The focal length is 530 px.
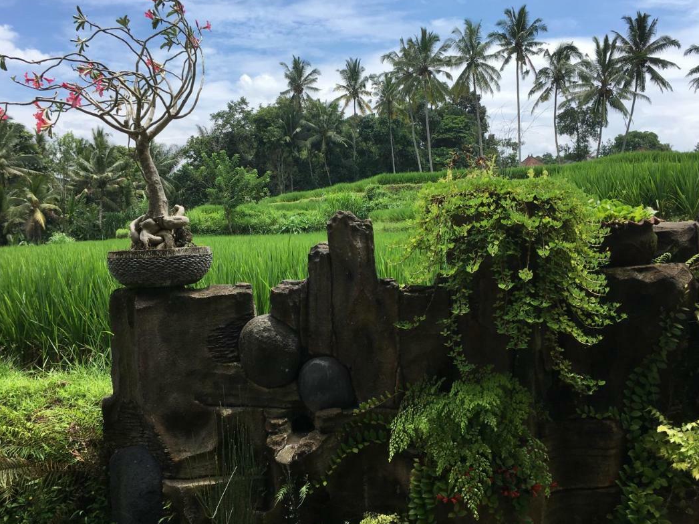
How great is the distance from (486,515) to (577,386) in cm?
67

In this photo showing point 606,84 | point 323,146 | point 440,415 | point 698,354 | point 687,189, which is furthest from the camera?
point 323,146

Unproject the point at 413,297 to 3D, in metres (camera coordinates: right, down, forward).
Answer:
(0.30, 0.17, 2.45)

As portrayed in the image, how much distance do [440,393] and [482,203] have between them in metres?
0.86

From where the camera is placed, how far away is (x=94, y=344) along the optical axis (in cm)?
430

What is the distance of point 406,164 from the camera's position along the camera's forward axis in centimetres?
3447

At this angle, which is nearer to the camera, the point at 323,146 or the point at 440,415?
the point at 440,415

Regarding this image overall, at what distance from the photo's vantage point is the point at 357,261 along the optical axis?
2.47 meters

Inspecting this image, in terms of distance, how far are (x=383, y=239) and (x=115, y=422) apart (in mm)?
3883

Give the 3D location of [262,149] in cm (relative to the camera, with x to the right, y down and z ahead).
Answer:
(-512, -662, 3137)

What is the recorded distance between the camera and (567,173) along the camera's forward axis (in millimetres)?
6707

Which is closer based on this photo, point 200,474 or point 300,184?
point 200,474

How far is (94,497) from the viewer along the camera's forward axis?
2.95m

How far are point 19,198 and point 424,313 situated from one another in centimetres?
2522

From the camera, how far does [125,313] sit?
2.70 meters

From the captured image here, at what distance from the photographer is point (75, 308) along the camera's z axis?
427 cm

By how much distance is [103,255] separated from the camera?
6.19m

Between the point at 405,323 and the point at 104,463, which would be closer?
the point at 405,323

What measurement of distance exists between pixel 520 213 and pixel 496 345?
60 cm

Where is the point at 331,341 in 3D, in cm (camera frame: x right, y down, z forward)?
(-9, 38, 256)

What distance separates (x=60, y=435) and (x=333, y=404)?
1721 millimetres

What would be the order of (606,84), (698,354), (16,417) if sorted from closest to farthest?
(698,354)
(16,417)
(606,84)

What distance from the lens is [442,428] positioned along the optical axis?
219 centimetres
